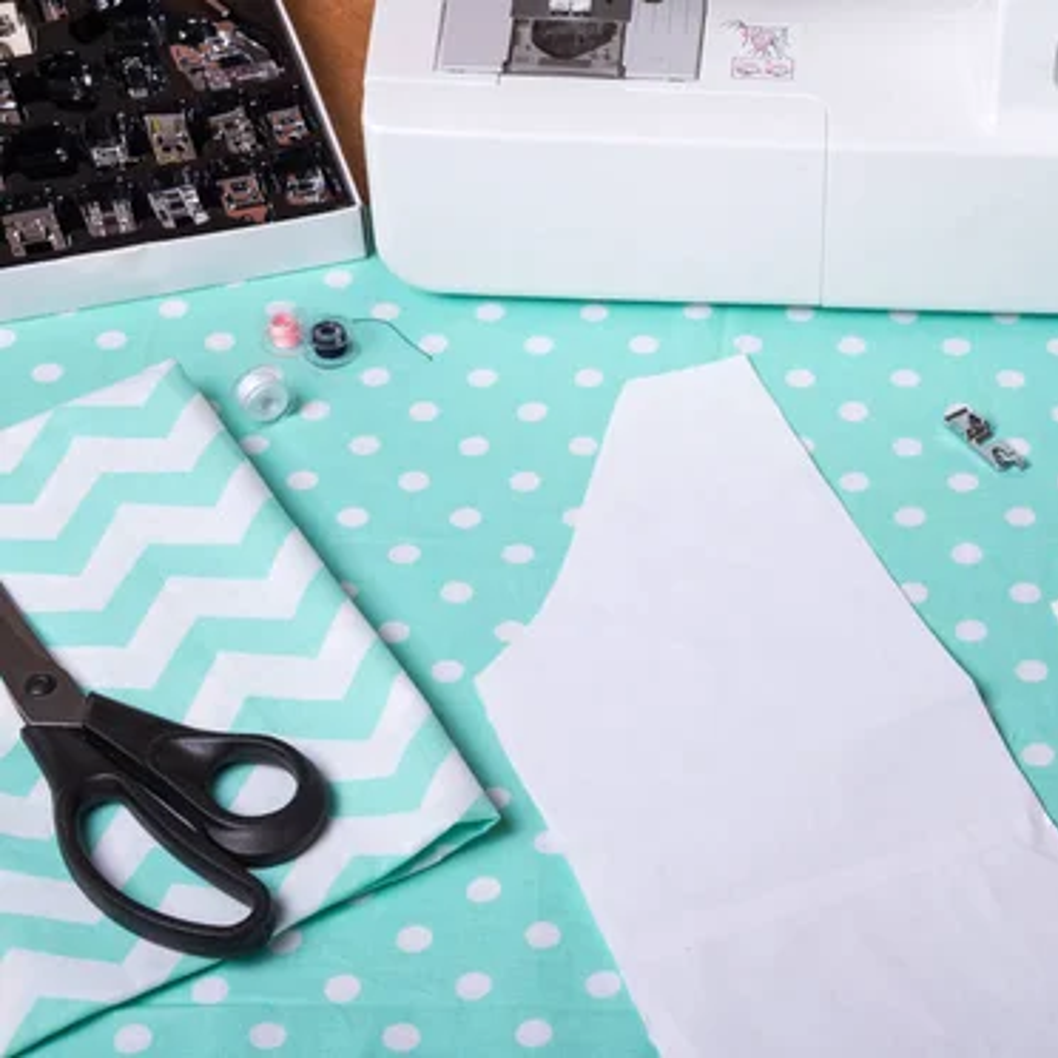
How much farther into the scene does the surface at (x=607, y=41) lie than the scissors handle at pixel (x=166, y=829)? 0.17 m
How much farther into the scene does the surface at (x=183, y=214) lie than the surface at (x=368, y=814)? 0.18 m
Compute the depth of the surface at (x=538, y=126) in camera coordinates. 1.27 m
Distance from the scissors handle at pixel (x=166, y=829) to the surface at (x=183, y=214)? 0.31 m
